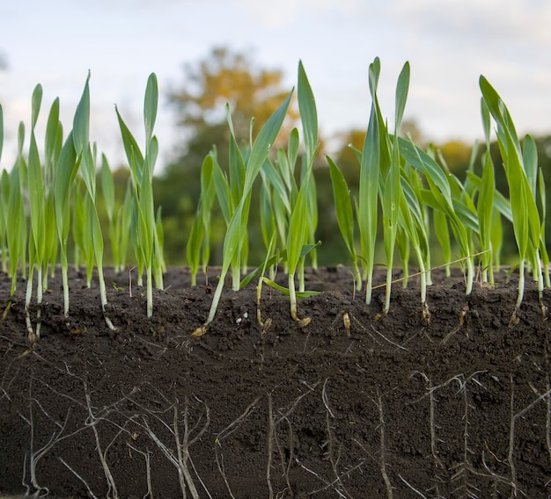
From the image, the width of the plant stem @ x=150, y=292 is estimated at 0.2 centimeters.
The breadth of the green leaf @ x=307, y=113 is about 0.7 centimeters.
The 3D distance between the green leaf @ x=307, y=113 and the exposed root @ x=225, y=436 comes to 14.7 centimeters.
